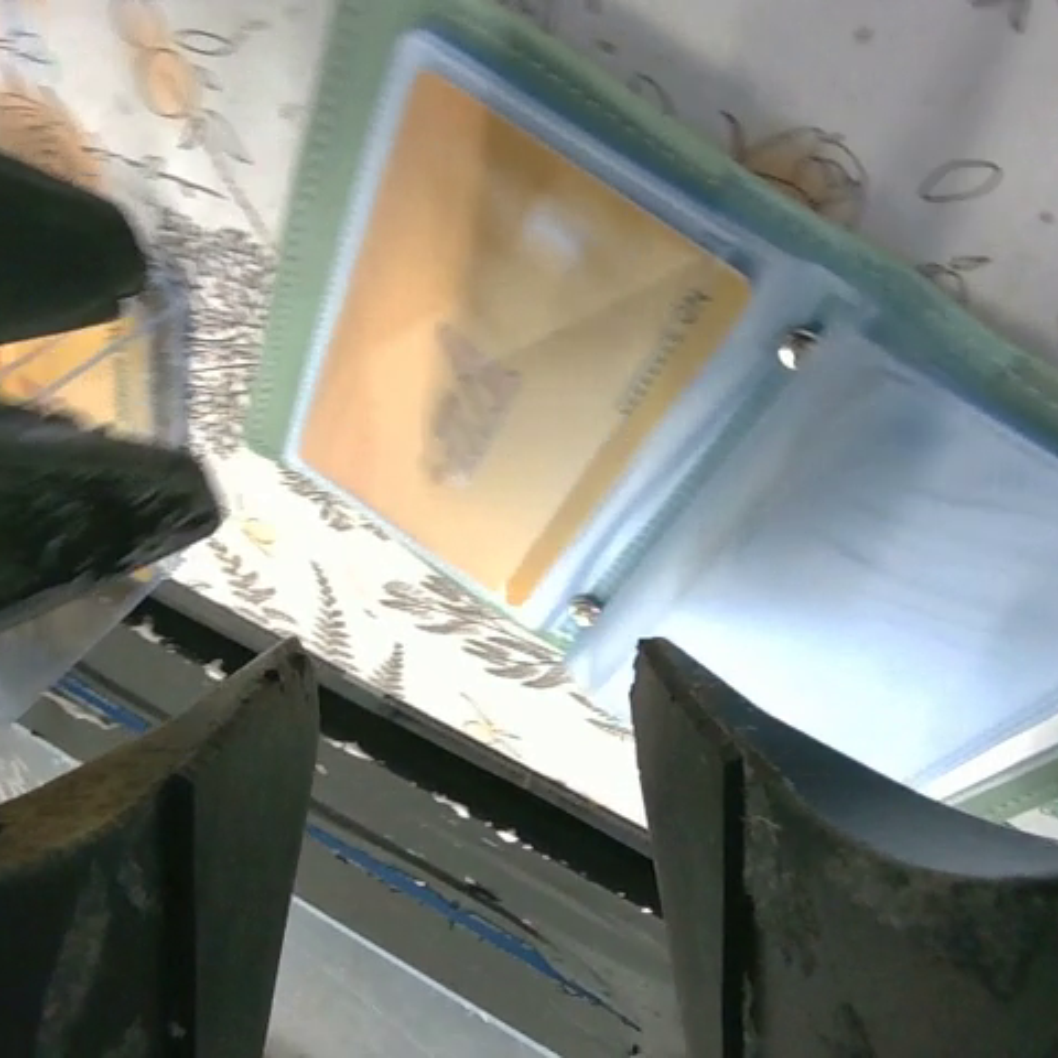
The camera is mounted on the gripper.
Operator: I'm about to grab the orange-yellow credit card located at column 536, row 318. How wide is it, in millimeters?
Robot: 56 millimeters
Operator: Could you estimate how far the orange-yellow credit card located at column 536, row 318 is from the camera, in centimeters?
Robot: 14.4 centimeters
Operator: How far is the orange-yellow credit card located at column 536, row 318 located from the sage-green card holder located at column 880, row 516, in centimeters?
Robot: 6.0 centimeters
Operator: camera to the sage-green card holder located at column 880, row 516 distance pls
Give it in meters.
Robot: 0.145 meters
